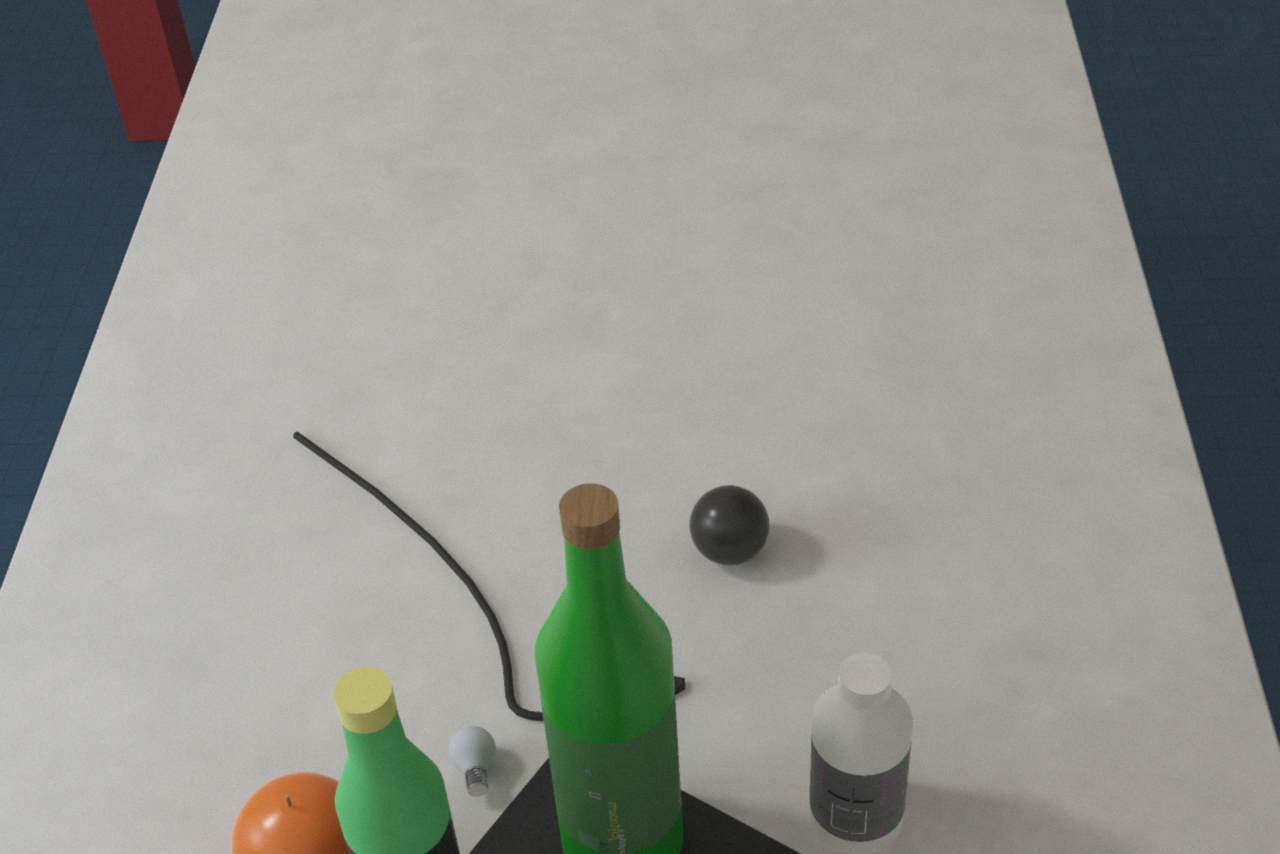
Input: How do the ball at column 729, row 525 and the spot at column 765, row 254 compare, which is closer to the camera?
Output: The ball at column 729, row 525.
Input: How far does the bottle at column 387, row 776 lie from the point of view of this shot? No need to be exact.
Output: Approx. 920 mm.
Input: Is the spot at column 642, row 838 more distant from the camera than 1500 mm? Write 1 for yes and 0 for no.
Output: 0
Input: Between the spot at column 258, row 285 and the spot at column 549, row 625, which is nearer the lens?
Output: The spot at column 549, row 625.
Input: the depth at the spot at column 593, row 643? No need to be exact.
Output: Approx. 921 mm.
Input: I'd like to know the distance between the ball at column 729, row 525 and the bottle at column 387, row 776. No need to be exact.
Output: Approx. 366 mm.
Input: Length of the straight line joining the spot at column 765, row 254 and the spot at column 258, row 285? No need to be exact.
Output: Approx. 435 mm.
